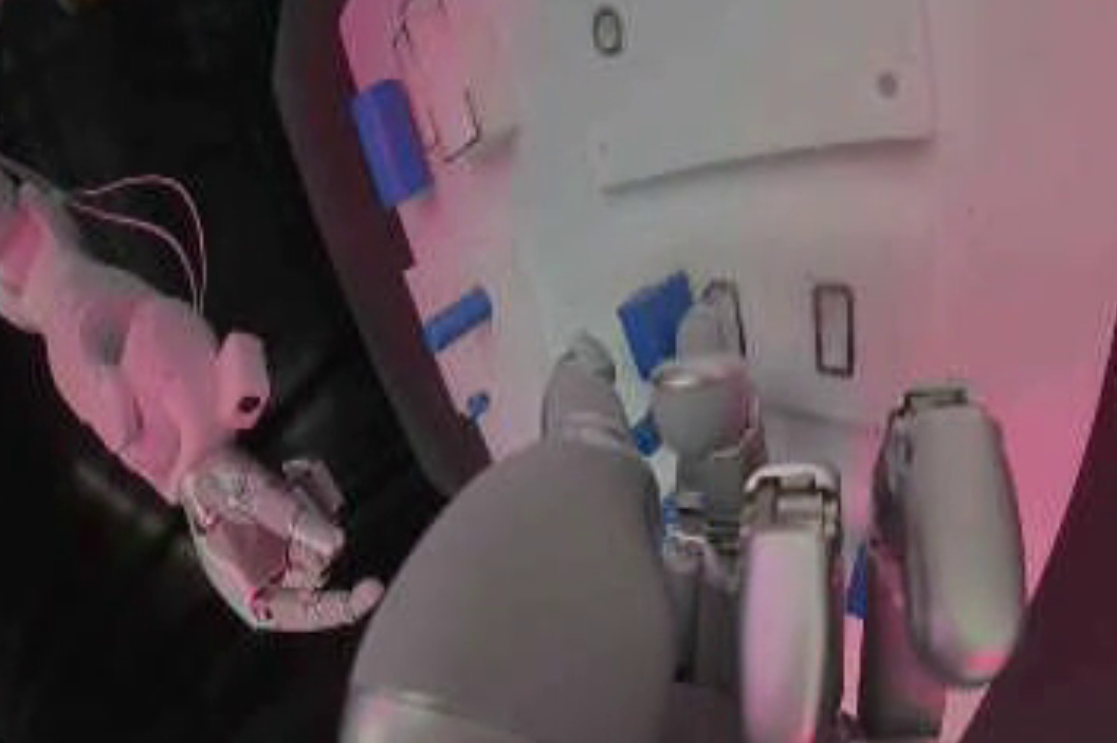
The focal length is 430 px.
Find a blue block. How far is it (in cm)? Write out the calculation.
Location: (382, 112)
Edge pixels: (373, 87), (409, 199)
Size in the image = √((409 - 373)² + (199 - 87)²) = 118 px
Physical size ≈ 5.7 cm
Distance = focal length · physical size / size in the image = 430 · 5.7 / 118 = 20.8 cm
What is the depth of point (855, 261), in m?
0.105
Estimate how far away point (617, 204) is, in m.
0.151
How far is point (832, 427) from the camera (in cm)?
13.9
